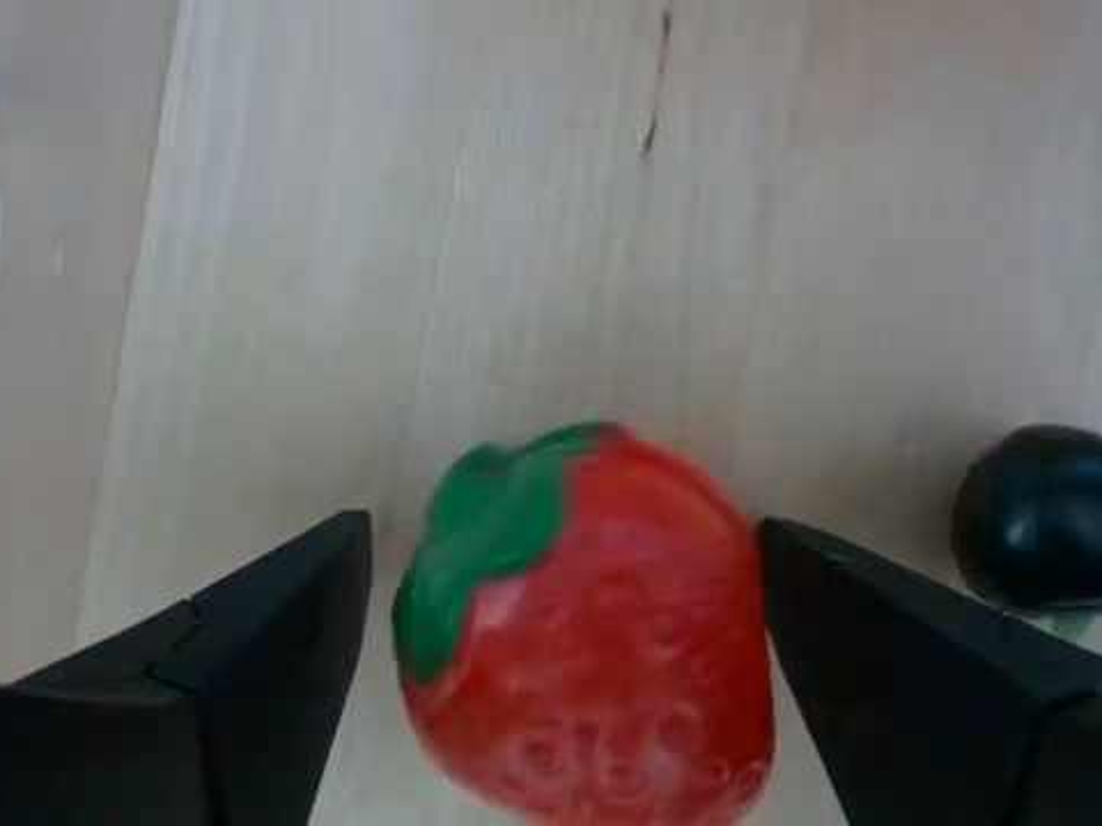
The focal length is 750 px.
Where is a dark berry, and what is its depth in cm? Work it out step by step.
Pixel: (1071, 517)
Opposite edges: (1071, 427), (1071, 613)
Size in the image = 613 − 427 = 186 px
True size ≈ 2.3 cm
Depth = focal length × true size ÷ size in the image = 750 × 2.3 ÷ 186 = 9.3 cm
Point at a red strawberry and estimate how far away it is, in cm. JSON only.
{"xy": [586, 620], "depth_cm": 8.2}
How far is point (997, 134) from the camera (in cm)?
9.8
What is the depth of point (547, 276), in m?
0.104
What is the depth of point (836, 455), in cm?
10.2
